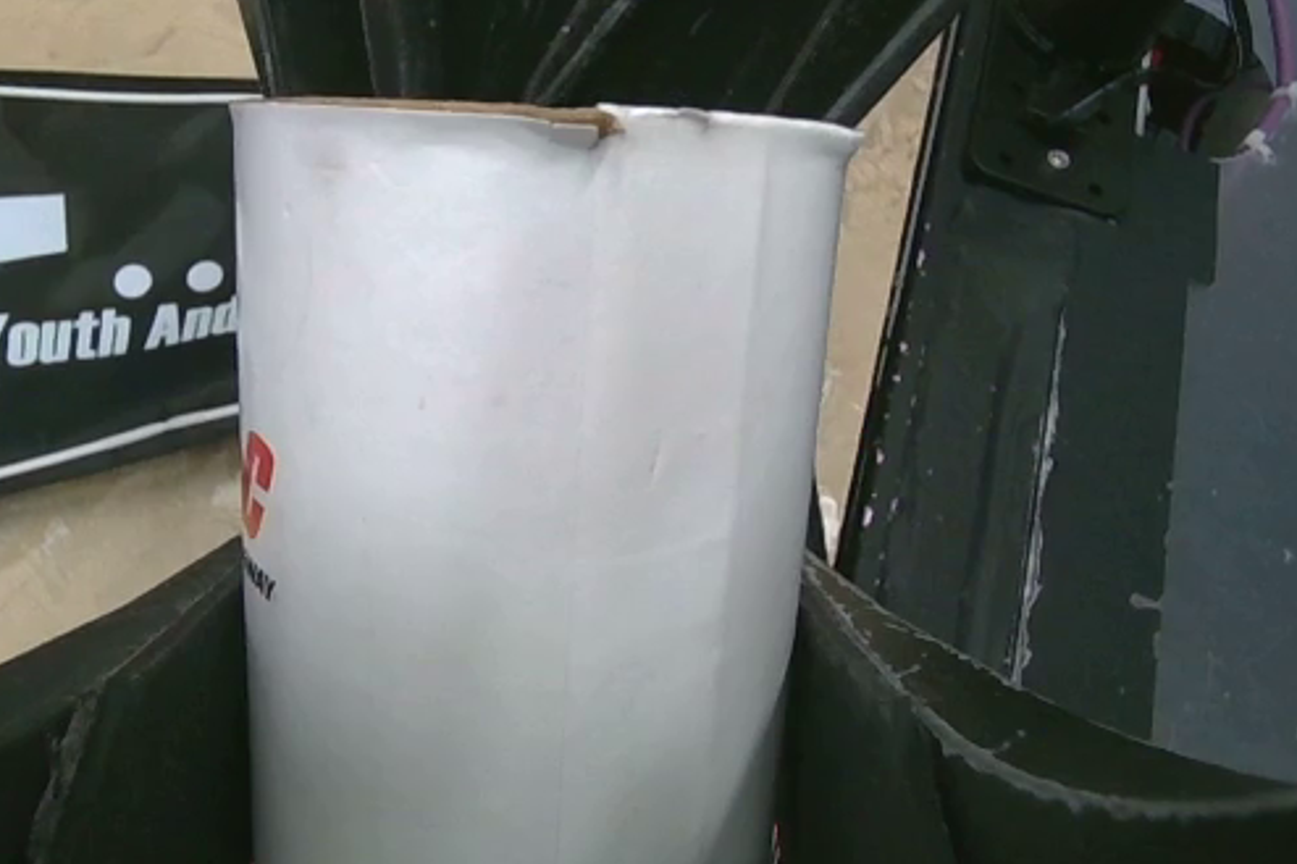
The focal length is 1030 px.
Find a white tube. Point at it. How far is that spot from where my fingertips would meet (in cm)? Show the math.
Where the fingertips would meet: at (524, 548), depth ≈ 14.8 cm
White tube: at (531, 332), depth ≈ 8.0 cm
Ahead = object depth − fingertip depth = 8.0 − 14.8 = -6.8 cm
Right of the fingertips ≈ 0.4 cm
Down from the fingertips ≈ -2.8 cm
Straight-line distance = √(ahead² + right² + down²) = √((-6.8)² + 0.4² + (-2.8)²) = 7.4 cm
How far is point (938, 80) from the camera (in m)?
0.458
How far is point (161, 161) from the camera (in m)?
0.366
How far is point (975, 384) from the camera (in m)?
0.391
